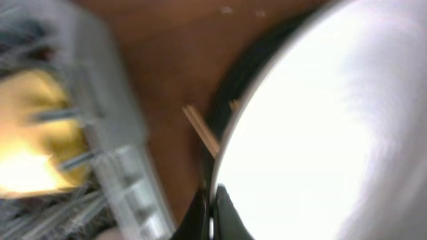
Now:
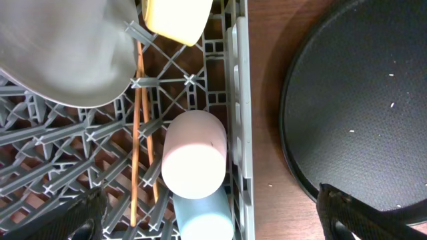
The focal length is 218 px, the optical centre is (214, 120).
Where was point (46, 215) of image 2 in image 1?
on the gripper
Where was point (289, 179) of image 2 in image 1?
out of view
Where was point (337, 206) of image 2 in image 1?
on the gripper
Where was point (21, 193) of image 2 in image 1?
out of view
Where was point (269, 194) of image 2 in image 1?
out of view
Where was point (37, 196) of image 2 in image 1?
out of view
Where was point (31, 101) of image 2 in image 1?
out of view
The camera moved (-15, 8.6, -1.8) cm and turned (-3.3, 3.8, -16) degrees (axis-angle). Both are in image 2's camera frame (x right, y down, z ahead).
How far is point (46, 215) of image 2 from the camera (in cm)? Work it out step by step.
Match in image 1: it moves with the camera, so can't triangulate
Depth by eye ≈ 6.8 cm
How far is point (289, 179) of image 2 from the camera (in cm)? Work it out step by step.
Match in image 1: out of view, so can't triangulate
Depth by eye ≈ 33.7 cm
